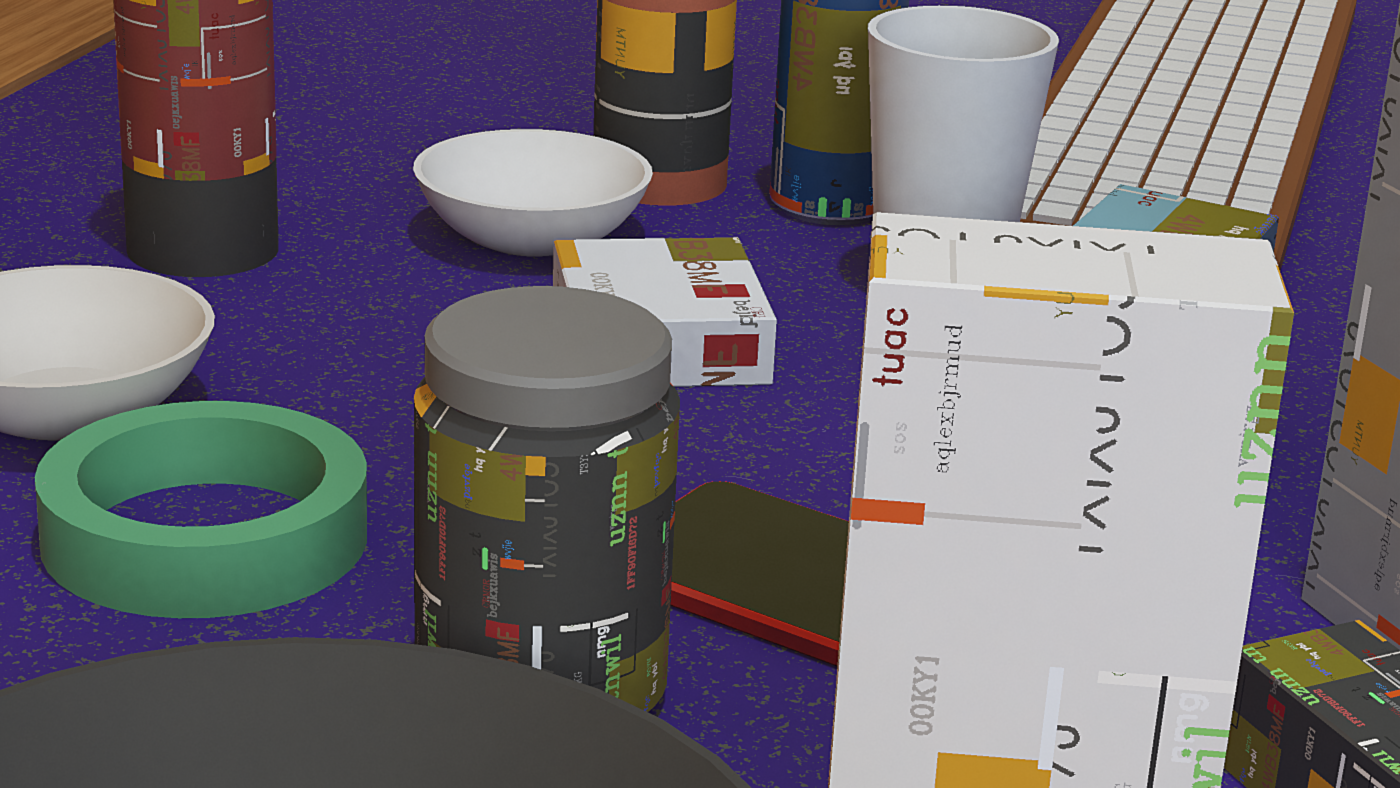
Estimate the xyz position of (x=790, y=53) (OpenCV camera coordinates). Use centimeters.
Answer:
(3.7, -14.1, 105.2)

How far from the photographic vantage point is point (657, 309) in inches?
36.01

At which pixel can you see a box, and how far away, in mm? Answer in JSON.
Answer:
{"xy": [686, 299], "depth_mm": 924}

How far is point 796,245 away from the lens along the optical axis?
1.052m

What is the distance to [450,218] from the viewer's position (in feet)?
3.320

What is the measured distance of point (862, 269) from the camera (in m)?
1.031

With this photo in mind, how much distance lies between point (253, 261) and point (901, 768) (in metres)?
0.502

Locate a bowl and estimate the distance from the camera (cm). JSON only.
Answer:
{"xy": [92, 343], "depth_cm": 90.6}

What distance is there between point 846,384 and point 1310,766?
29.9 cm

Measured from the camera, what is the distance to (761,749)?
27.66 inches

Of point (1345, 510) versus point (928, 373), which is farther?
point (1345, 510)

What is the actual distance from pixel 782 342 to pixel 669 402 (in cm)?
28.2

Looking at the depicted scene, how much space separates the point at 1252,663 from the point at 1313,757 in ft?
0.104

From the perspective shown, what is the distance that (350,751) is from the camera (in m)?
0.653

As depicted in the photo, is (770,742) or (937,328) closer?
(937,328)

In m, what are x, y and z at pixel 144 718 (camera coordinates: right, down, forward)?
(-0.141, 0.082, 0.644)

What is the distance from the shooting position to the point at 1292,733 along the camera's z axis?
2.205 feet

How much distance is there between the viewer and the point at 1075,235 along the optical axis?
551mm
